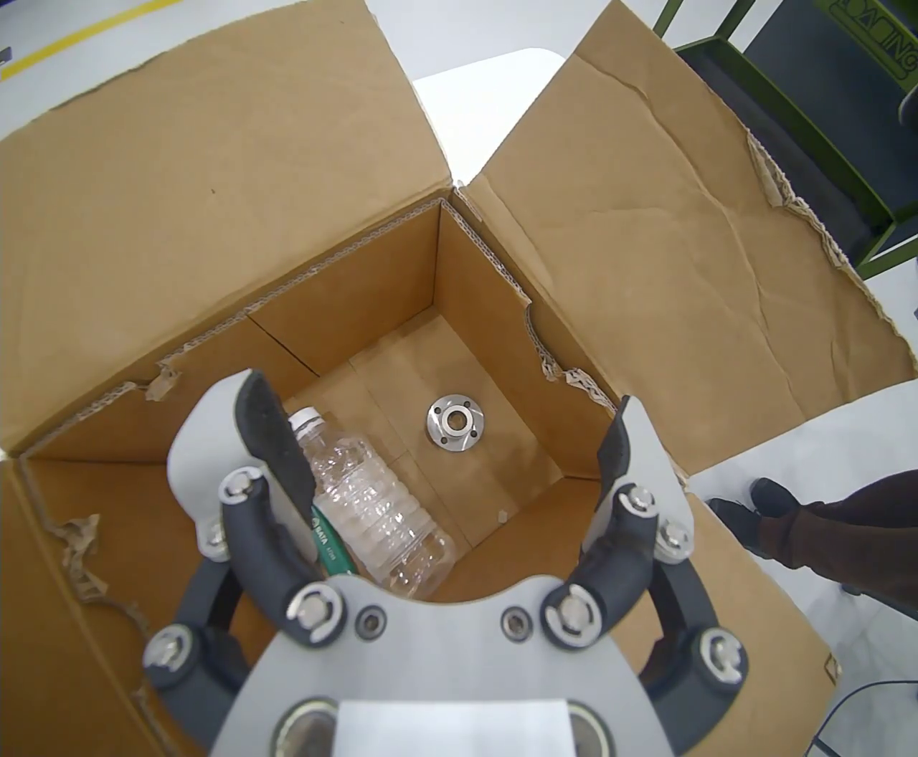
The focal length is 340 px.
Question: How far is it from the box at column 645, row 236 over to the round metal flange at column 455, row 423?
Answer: It's about 22.3 cm.

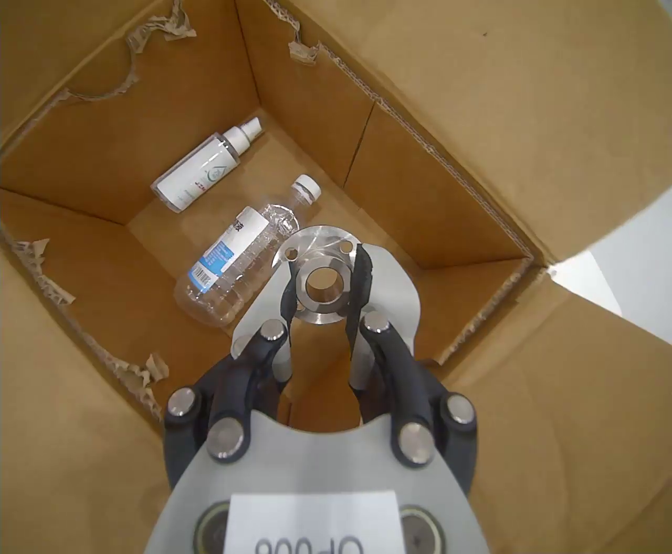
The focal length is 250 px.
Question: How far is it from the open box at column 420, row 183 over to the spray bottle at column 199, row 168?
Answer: It's about 22.6 cm.

